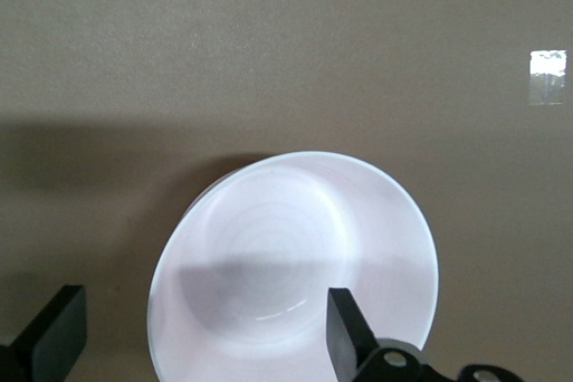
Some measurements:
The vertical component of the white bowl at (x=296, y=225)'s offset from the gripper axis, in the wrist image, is 1.4 centimeters up.
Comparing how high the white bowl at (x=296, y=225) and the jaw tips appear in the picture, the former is higher.
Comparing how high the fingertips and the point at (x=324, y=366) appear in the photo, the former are higher.
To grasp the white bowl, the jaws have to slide right.
